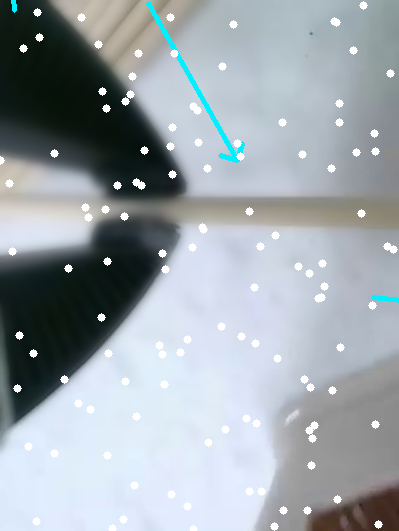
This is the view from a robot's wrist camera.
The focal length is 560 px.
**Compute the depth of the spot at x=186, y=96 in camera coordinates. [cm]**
Measured from the camera, the spot at x=186, y=96 is 17.7 cm away.

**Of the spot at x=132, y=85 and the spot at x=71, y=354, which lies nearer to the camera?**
Of the spot at x=132, y=85 and the spot at x=71, y=354, the lower depth value goes to the spot at x=71, y=354.

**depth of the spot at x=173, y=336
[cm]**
The spot at x=173, y=336 lies at roughly 19.7 cm from the camera.

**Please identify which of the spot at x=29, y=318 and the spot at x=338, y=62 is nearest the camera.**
Between the spot at x=29, y=318 and the spot at x=338, y=62, the one that comes first in depth is the spot at x=29, y=318.

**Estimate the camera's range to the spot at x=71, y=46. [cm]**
Along the camera's viewing axis, the spot at x=71, y=46 is 9.8 cm out.

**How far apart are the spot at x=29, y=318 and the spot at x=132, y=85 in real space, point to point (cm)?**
The segment joining the spot at x=29, y=318 and the spot at x=132, y=85 has a length of 11.2 cm.

